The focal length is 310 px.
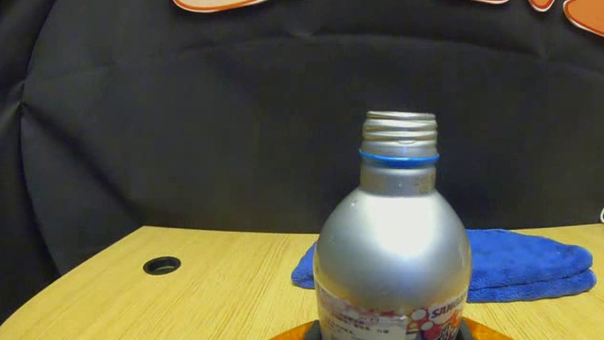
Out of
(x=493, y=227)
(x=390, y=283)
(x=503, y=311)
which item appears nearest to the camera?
(x=390, y=283)

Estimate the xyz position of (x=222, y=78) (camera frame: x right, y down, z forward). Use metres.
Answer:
(-0.097, -0.119, 0.330)

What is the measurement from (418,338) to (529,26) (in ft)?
1.212

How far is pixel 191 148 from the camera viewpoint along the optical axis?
36.5cm

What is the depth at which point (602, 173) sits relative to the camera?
0.912 ft

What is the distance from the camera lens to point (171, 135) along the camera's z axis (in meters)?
0.363

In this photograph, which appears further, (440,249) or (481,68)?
(481,68)

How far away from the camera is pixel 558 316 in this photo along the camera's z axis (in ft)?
0.492

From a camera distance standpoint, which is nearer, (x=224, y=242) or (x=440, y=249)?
(x=440, y=249)

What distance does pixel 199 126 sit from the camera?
0.354 metres

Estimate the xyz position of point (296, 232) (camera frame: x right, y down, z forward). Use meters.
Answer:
(-0.009, 0.091, 0.388)

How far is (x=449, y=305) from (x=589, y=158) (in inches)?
15.93

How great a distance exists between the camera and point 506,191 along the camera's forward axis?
0.317 metres

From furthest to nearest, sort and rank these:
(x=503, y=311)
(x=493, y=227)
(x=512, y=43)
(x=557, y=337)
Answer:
(x=493, y=227) → (x=512, y=43) → (x=503, y=311) → (x=557, y=337)

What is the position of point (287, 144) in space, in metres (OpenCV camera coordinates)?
(-0.017, -0.032, 0.344)

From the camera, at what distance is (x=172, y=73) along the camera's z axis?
0.338 metres

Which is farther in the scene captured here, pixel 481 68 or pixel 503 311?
pixel 481 68

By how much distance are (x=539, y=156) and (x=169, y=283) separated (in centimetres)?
46.3

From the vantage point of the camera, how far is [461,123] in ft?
0.981

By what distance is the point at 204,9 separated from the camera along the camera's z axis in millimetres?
308

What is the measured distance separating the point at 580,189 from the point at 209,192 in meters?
0.520

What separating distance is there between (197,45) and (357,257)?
1.137 ft

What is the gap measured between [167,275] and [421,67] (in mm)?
373
